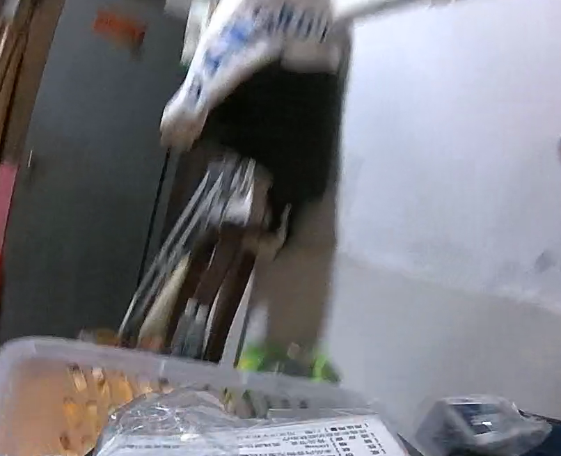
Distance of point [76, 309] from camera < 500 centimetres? yes
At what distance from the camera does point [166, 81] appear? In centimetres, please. 259.6 centimetres
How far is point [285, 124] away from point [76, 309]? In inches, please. 66.0 inches
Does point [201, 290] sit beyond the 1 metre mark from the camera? yes
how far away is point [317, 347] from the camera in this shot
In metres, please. 1.295 metres
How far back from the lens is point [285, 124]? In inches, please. 51.6 inches
